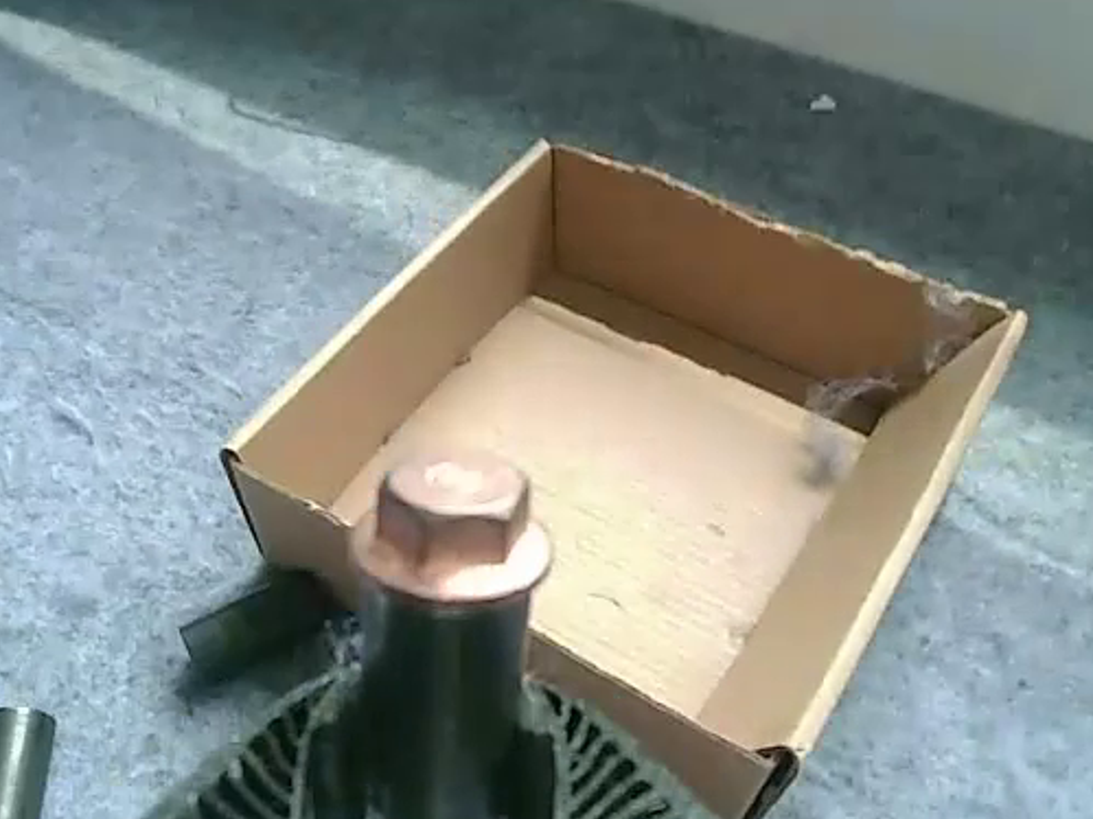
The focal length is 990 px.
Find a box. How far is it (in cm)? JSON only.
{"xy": [612, 329], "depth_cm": 32.8}
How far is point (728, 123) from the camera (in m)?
0.400
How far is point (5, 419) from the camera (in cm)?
31.4
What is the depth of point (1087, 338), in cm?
32.6
